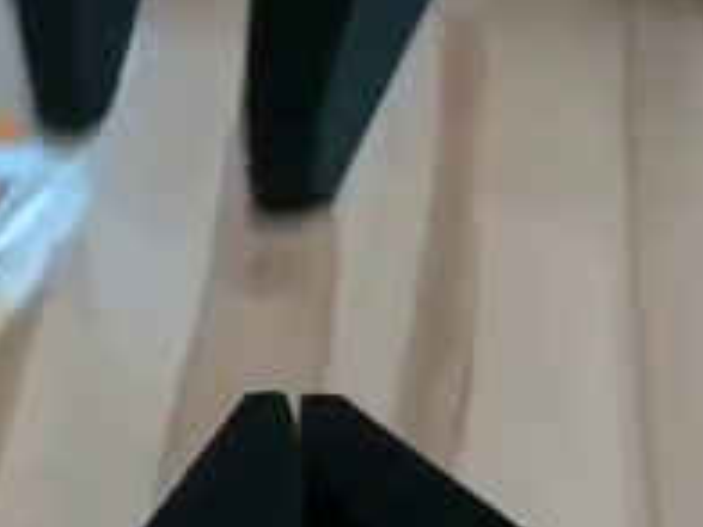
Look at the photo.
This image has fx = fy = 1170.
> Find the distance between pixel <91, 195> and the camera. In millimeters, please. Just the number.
367
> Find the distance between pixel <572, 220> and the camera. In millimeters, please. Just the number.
408
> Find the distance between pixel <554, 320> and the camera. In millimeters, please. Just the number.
382
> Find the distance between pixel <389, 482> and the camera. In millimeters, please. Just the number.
86
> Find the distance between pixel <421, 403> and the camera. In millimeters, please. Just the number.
354
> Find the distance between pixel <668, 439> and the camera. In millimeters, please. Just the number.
367
